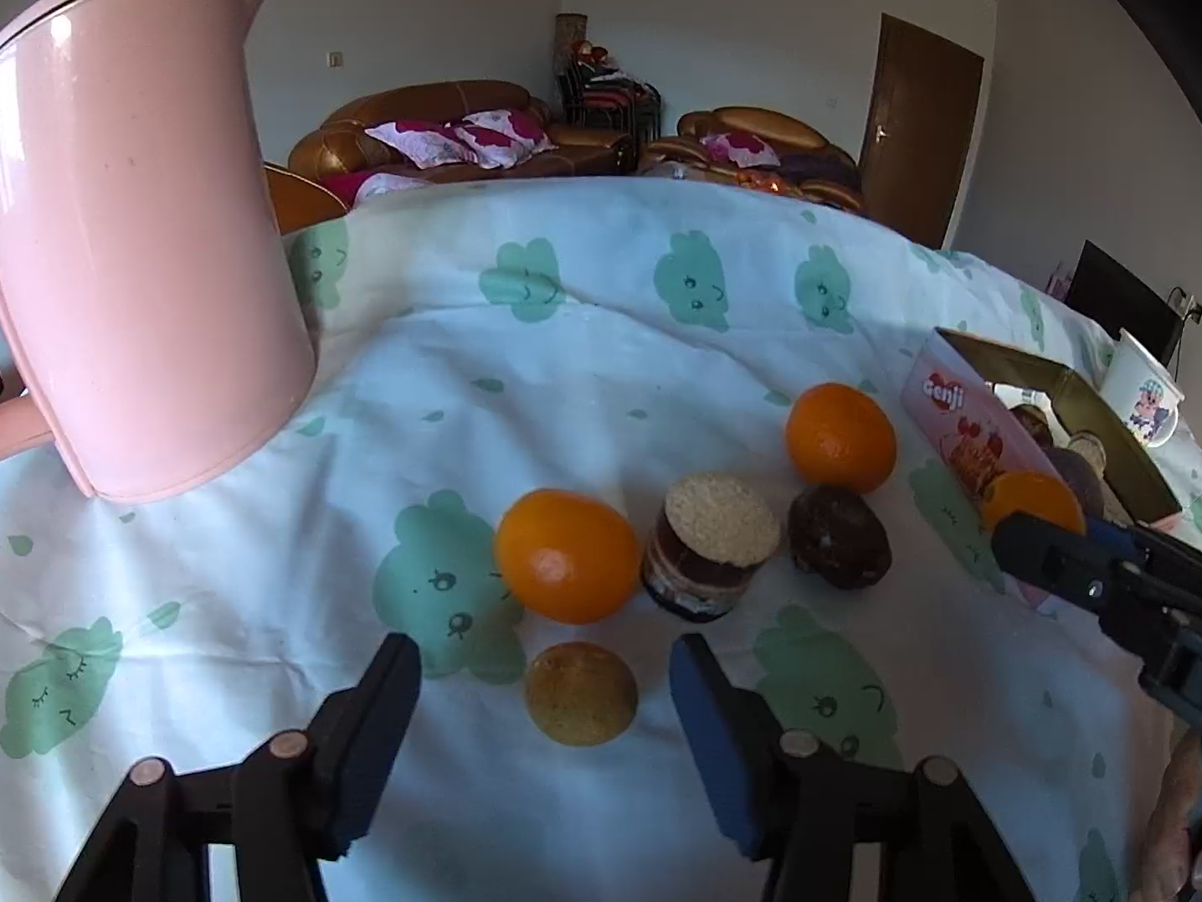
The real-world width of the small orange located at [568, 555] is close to 0.039 m.
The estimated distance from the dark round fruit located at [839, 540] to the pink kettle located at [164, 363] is 0.236 m.
